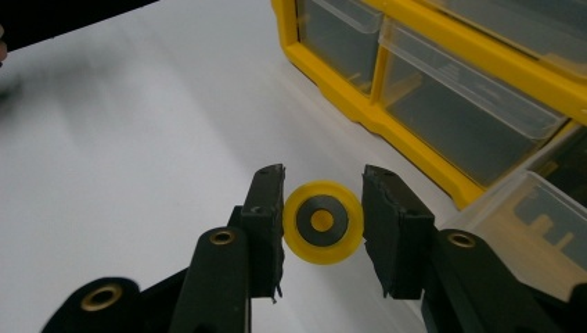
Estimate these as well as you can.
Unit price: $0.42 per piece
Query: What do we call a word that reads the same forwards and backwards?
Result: A word that reads the same in both directions is called a palindrome.
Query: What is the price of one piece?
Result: $0.42 per piece
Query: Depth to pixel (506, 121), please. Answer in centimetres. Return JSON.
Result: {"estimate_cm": 15.6}
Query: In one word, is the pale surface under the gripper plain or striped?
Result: Plain
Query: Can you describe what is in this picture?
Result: A black robotic gripper holds a small round yellow and grey object above a pale surface, near a yellow-framed storage unit with clear drawers.
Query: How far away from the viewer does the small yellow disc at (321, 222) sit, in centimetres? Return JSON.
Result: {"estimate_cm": 8.8}
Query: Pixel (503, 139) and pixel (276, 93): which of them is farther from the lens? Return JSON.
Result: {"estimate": "pixel (276, 93)"}
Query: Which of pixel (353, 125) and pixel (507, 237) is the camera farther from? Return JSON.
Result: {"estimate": "pixel (353, 125)"}
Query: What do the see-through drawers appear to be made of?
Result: Clear plastic
